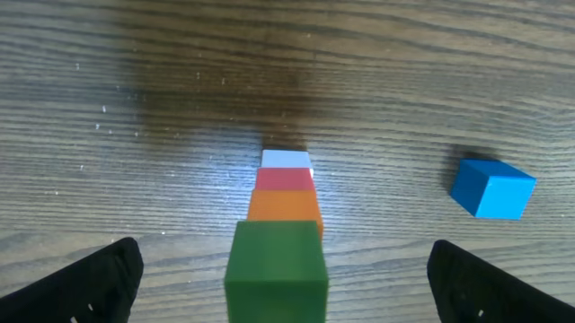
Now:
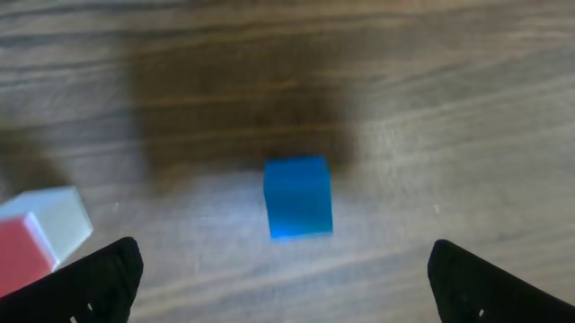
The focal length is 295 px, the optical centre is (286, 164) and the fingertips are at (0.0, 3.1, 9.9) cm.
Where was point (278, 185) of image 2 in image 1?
[494, 177]
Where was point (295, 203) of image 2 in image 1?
[506, 192]
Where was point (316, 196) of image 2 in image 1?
[518, 191]
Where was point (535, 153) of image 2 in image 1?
out of view
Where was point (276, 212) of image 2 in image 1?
[491, 196]
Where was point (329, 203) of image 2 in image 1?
[525, 198]
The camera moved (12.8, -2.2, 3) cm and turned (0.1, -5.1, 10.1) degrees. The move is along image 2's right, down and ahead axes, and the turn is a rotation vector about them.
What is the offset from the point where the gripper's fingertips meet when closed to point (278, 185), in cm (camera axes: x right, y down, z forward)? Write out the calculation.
Same point in image 1: (494, 177)
Lens distortion: small
With the camera's turn undone = (494, 177) rotated by (-0.1, 5.1, -10.1) degrees = (535, 137)
Shift in x = 535 - 278 = 257 px
Pixels from centre = 535 - 286 = 249 px
Depth = (focal length · move right - pixels from centre · move ahead) / shift = (295 · 12.8 - 249 · 3) / 257 = (3776 - 747) / 257 = 3029 / 257 = 11.8 cm
Right of the camera = (x - centre x) · depth / focal length = (278 - 286) · 11.8 / 295 = -0.3 cm
Down from the camera = (y - centre y) · depth / focal length = (185 - 164) · 11.8 / 295 = 0.8 cm
From the fingertips = (right, down, depth) - fingertips = (-0.3, 0.8, 11.8) - (0.0, 3.1, 9.9) = (-0.3, -2.3, 1.9) cm
Between the fingers? no
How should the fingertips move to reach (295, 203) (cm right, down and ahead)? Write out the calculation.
Same point in image 1: (506, 192)
Lens distortion: small
With the camera's turn undone = (506, 192) rotated by (-0.1, 5.1, -10.1) degrees = (552, 150)
Shift in x = 552 - 295 = 257 px
Pixels from centre = 552 - 286 = 266 px
Depth = (focal length · move right - pixels from centre · move ahead) / shift = (295 · 12.8 - 266 · 3) / 257 = (3776 - 798) / 257 = 2978 / 257 = 11.6 cm
Right of the camera = (x - centre x) · depth / focal length = (295 - 286) · 11.6 / 295 = 0.4 cm
Down from the camera = (y - centre y) · depth / focal length = (203 - 164) · 11.6 / 295 = 1.5 cm
From the fingertips = (right, down, depth) - fingertips = (0.4, 1.5, 11.6) - (0.0, 3.1, 9.9) = (0.4, -1.6, 1.7) cm
Between the fingers? no
